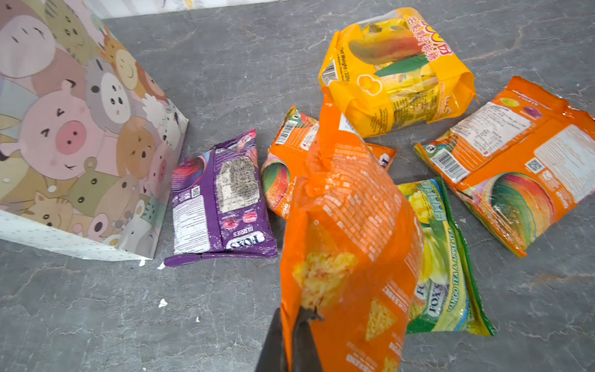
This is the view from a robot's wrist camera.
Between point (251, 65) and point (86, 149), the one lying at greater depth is point (251, 65).
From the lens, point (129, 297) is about 29 cm away.
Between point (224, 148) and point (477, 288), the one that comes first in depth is point (477, 288).
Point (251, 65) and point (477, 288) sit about 42 cm from each other.
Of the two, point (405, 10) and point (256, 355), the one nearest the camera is point (256, 355).
